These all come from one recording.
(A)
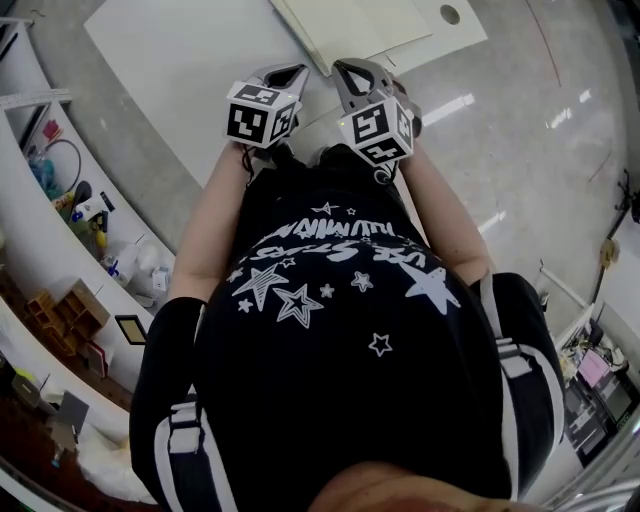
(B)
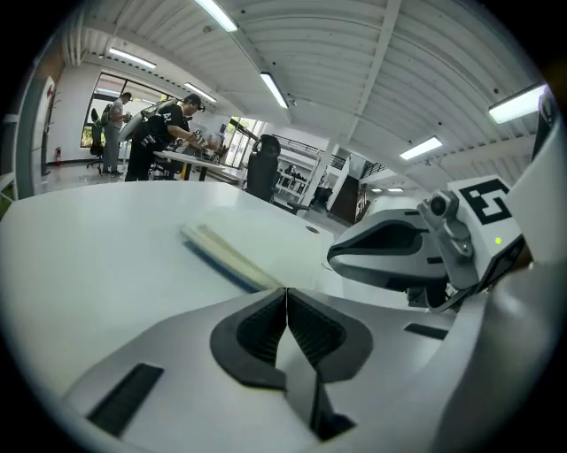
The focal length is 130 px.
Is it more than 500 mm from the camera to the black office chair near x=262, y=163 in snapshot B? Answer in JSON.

{"answer": true}

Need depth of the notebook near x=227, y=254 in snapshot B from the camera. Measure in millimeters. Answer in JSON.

{"answer_mm": 190}

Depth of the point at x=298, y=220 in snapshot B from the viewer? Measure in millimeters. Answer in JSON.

{"answer_mm": 522}

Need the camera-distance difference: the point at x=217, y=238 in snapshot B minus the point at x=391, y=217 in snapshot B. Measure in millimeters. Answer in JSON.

{"answer_mm": 90}

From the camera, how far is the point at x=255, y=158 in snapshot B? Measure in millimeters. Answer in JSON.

{"answer_mm": 1033}

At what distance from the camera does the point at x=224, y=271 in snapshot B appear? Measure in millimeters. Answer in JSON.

{"answer_mm": 163}

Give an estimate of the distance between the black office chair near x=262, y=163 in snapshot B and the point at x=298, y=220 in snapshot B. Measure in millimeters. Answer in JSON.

{"answer_mm": 664}

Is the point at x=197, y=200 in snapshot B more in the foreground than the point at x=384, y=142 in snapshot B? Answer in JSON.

{"answer": true}

